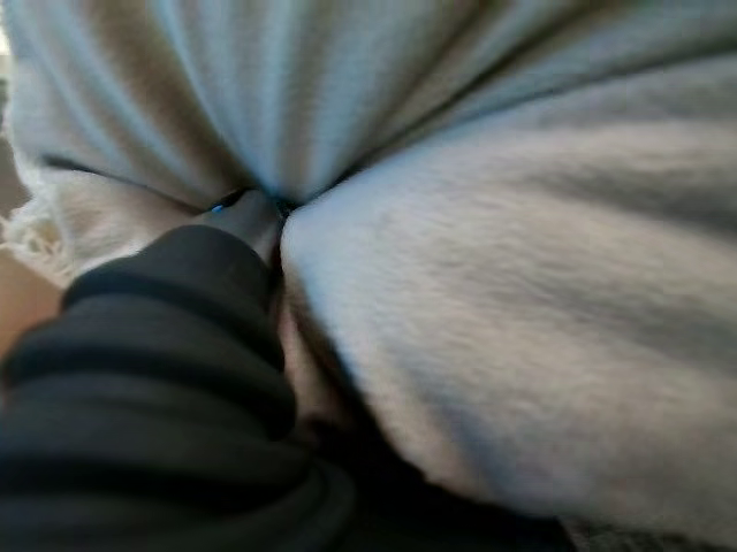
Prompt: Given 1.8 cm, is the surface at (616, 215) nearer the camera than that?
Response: No.

